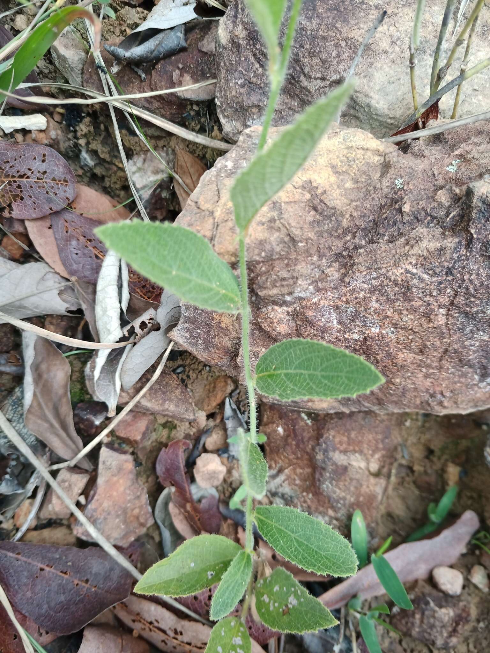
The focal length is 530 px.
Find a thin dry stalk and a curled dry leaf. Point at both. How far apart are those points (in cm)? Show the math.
Thin dry stalk: pixel (117, 416), depth: about 26.0 cm
Curled dry leaf: pixel (408, 562), depth: about 27.5 cm
Difference in the image plane: about 16.7 cm
Depth difference = 27.5 - 26.0 = 1.5 cm
Total distance = sqrt(difference in the image plane^2 + depth difference^2) = sqrt(16.7^2 + 1.5^2) = 16.8 cm
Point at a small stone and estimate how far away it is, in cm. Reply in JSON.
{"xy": [70, 488], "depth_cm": 25.3}
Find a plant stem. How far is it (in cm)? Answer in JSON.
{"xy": [464, 69], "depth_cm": 24.5}
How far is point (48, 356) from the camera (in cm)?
25.5
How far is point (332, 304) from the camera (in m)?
0.224
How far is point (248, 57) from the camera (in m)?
0.262
